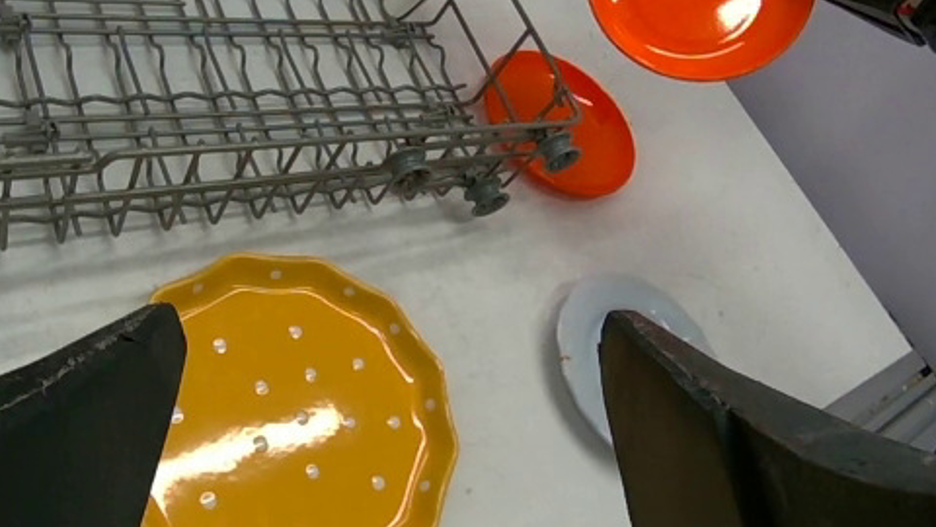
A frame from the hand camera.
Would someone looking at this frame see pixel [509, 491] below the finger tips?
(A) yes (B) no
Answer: (A)
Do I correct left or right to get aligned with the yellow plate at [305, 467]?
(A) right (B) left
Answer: (B)
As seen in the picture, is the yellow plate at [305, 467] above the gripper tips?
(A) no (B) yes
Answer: (A)
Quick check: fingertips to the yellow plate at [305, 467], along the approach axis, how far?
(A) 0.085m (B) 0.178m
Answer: (A)
